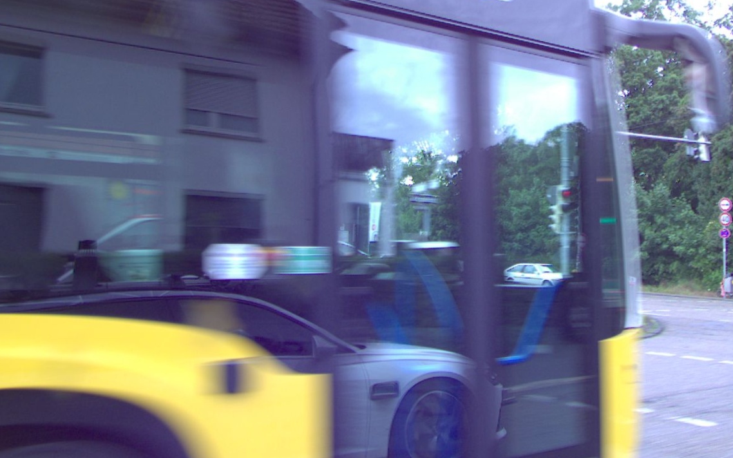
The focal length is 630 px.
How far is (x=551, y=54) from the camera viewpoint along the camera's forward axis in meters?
2.90

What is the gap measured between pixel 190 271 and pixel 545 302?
1.57m

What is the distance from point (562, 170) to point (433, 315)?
924 millimetres

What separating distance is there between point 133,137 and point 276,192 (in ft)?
7.99

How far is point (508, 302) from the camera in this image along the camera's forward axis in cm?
272

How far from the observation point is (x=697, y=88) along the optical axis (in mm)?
2986

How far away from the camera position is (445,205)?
252 centimetres

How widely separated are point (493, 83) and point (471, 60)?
22 centimetres

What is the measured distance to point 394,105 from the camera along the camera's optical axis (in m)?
4.18

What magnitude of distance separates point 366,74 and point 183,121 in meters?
1.32

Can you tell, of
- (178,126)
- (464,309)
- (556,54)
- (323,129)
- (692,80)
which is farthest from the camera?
(323,129)

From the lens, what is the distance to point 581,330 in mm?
2756

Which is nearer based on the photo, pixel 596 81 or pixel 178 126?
pixel 596 81

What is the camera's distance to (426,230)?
97.1 inches

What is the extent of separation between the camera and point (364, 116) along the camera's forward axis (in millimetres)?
4542

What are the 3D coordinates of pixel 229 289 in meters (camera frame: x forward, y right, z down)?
(2.06, -0.44, 0.19)

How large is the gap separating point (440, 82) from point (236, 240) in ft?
3.45

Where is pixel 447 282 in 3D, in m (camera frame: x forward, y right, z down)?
(2.45, 0.32, 0.20)

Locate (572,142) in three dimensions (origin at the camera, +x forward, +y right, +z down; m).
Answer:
(3.06, 1.00, -0.41)

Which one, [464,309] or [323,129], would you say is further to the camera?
[323,129]

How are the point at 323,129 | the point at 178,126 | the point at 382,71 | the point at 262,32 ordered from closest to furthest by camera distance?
the point at 262,32, the point at 178,126, the point at 382,71, the point at 323,129

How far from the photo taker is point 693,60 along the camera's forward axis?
3008 millimetres

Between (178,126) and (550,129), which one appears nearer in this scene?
(550,129)
